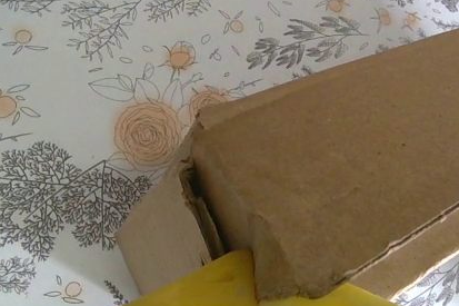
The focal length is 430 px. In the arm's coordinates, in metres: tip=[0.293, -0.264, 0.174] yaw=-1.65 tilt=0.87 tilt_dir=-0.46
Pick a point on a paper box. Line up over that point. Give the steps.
Paper box: at (391, 151)
Where the gripper would land: (156, 273)
Offset right in the picture: about 0.028 m
Offset up in the picture: about 0.026 m
Picture right, in the arm's axes = (cos(yaw), sin(yaw)) = (cos(-1.65), sin(-1.65)) = (-0.079, -0.997)
Picture up, in the arm's axes = (-sin(yaw), cos(yaw)) = (0.997, -0.079)
Move = offset right * picture right + offset up * picture up = 0.028 * (-0.079, -0.997) + 0.026 * (0.997, -0.079) = (0.024, -0.030) m
Target = tip + move = (0.293, -0.264) + (0.024, -0.030) = (0.317, -0.294) m
Distance to move = sqrt(0.024^2 + (-0.030)^2) = 0.038 m
Lined up before the move (within 0.02 m)? 0.038 >= 0.02, so no
